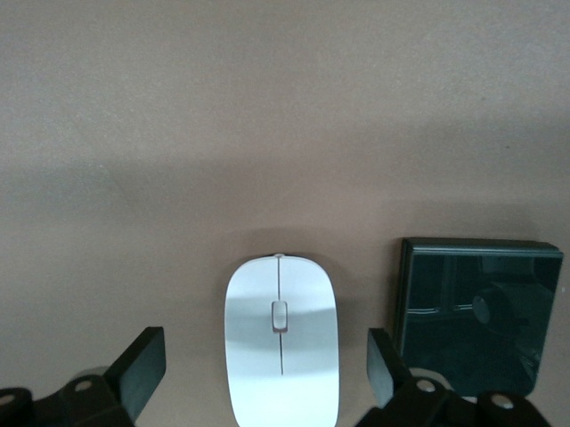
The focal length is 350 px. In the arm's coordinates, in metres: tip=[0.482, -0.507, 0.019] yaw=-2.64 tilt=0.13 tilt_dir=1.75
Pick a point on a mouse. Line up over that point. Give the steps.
Mouse: at (280, 316)
Going straight down, the gripper lands at: (267, 339)
Offset right in the picture ≈ 0.006 m
Offset up in the picture ≈ 0.013 m
Picture right, in the arm's axes = (cos(yaw), sin(yaw)) = (cos(-2.64), sin(-2.64)) = (-0.877, -0.481)
Picture up, in the arm's axes = (-sin(yaw), cos(yaw)) = (0.481, -0.877)
Move = offset right × picture right + offset up × picture up = 0.006 × (-0.877, -0.481) + 0.013 × (0.481, -0.877) = (0.001, -0.014) m
Target = tip + move = (0.482, -0.507) + (0.001, -0.014) = (0.483, -0.521) m
Length of the move = √(0.001² + (-0.014)²) = 0.014 m
Lined up before moving (within 0.02 m)? 0.014 < 0.02, so yes
